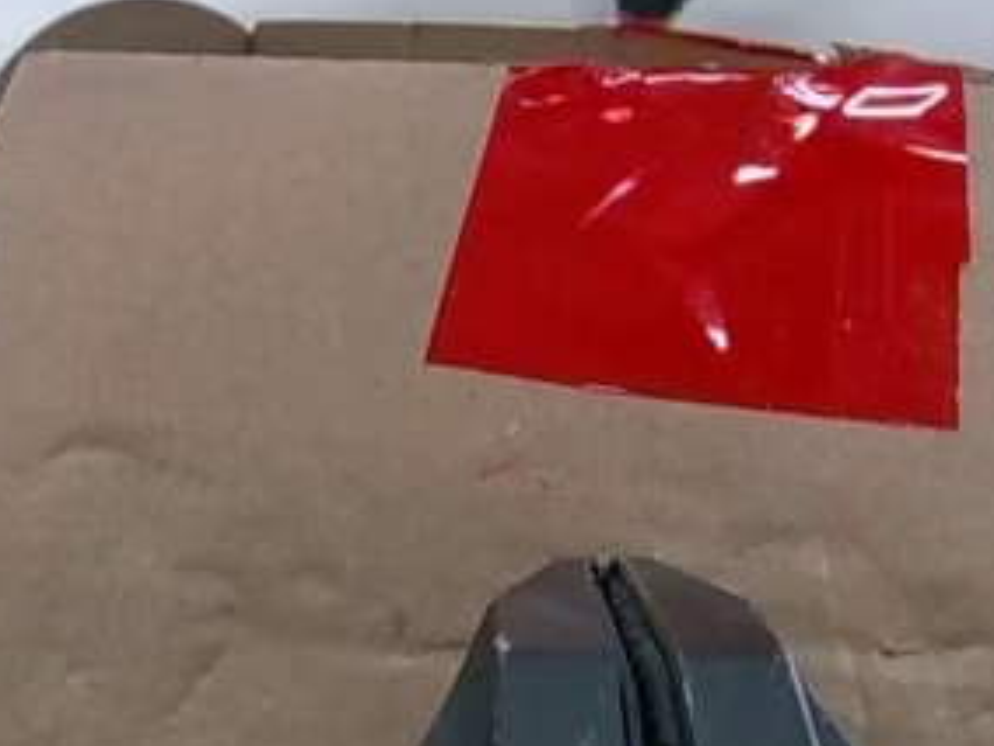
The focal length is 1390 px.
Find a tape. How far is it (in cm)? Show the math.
Location: (726, 236)
Edges: (471, 196), (972, 249)
Size in the image = sqrt((972 - 471)^2 + (249 - 196)^2) = 504 px
Actual size ≈ 4.4 cm
Distance = focal length * actual size / size in the image = 1390 * 4.4 / 504 = 12.1 cm
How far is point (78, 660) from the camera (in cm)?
10.4
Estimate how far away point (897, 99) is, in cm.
12.6
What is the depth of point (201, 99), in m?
0.133
